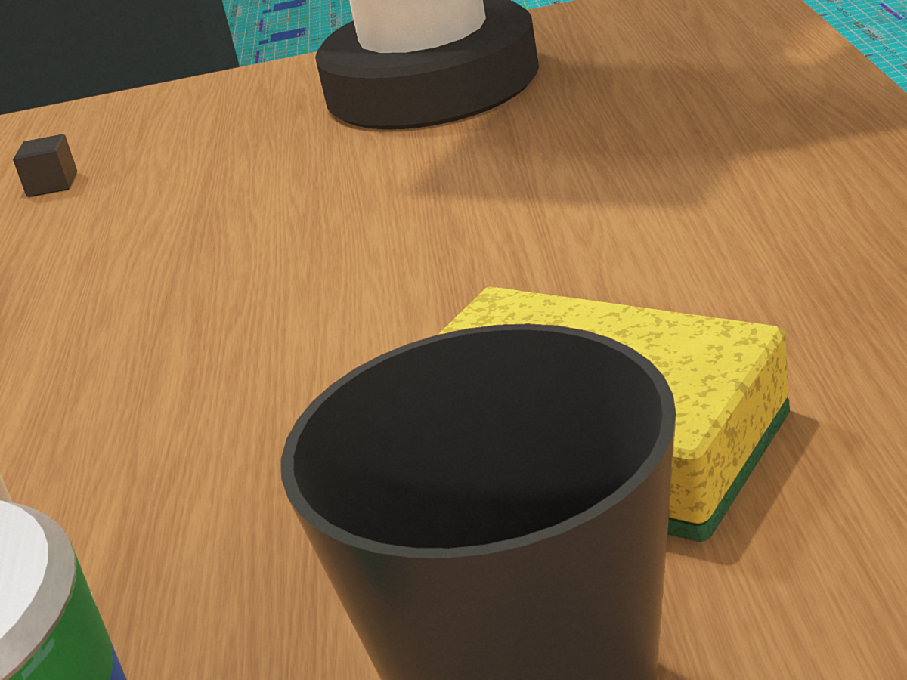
The camera sees the cup at (488,477) at a depth of 36.5 cm.
From the lens, the point at (462,11) is about 73.0 cm away.
Looking at the point at (2,568) and the cube at (45,165), the camera sits closer to the point at (2,568).
As far as I can tell, the point at (211,16) is 234.5 cm from the camera.
The distance between the lens and the point at (602,292) is 54.1 cm.
From the lens, the point at (380,357) is about 34.8 cm away.
